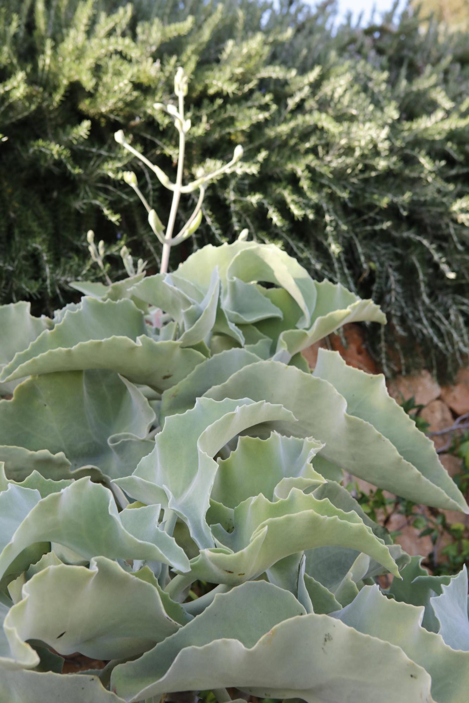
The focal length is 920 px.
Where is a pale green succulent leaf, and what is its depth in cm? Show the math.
Location: (282, 537)
Edges: (191, 560), (369, 528)
Size in pixels = √((369 - 191)² + (560 - 528)²) = 181 px
Physical size ≈ 14.0 cm
Depth = focal length × physical size / size in pixels = 920 × 14.0 / 181 = 71.2 cm
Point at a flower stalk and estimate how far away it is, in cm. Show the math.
Location: (177, 185)
Edges: (165, 272), (182, 68)
Size in pixels = √((182 - 165)² + (272 - 68)²) = 205 px
Physical size ≈ 24.0 cm
Depth = focal length × physical size / size in pixels = 920 × 24.0 / 205 = 107.7 cm
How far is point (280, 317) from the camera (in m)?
1.001
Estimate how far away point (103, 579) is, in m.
0.676
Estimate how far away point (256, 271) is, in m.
1.017
